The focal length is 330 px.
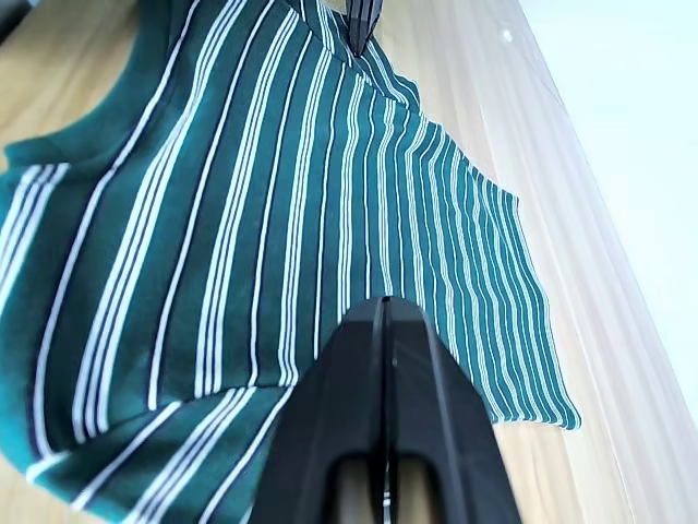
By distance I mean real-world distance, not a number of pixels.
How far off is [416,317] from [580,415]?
37.2cm

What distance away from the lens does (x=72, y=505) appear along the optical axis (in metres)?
0.115

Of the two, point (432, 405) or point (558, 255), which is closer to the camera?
point (432, 405)

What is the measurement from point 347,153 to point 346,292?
0.114m

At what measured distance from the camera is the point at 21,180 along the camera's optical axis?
0.127 meters

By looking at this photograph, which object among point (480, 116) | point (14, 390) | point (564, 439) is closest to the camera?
point (14, 390)

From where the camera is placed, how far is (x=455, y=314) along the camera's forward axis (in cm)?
27.4

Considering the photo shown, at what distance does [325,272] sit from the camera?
19.9cm

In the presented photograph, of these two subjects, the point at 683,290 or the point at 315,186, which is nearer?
the point at 315,186

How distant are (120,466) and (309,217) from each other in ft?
0.489

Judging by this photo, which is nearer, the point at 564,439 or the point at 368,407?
the point at 368,407

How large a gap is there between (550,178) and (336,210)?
46.5 centimetres

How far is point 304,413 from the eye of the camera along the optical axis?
0.199 ft

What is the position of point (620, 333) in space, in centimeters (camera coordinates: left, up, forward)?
(-39.5, -8.2, 49.7)

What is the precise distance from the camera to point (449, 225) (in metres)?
0.315

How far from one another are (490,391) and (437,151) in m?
0.233

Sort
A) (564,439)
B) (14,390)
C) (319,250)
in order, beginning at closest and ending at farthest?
(14,390) < (319,250) < (564,439)

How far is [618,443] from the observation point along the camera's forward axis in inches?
14.93

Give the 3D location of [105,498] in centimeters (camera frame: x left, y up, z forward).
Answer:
(9.3, -8.1, 12.1)

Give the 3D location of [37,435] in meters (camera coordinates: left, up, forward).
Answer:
(0.113, -0.055, 0.115)

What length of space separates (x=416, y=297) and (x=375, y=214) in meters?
0.070

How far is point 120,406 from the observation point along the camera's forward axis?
13.3 centimetres

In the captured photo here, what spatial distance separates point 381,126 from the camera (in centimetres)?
29.2
